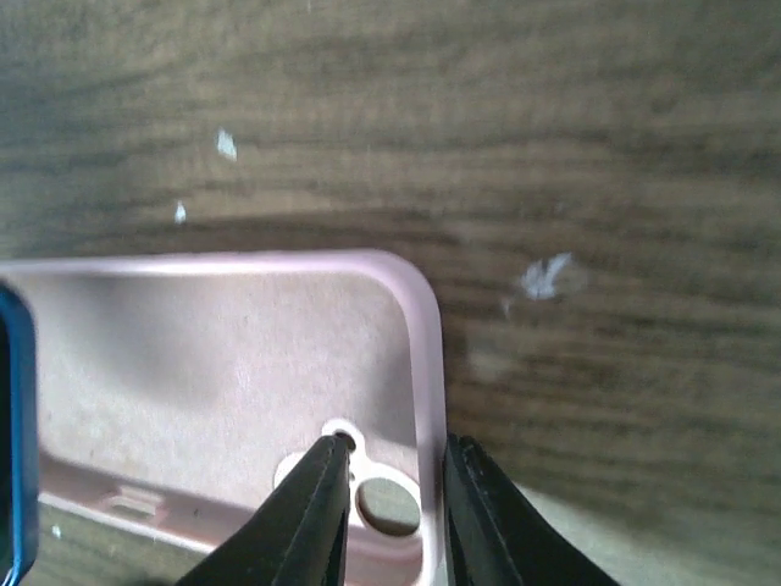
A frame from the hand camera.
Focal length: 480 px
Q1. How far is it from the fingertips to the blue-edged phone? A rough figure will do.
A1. 3 in

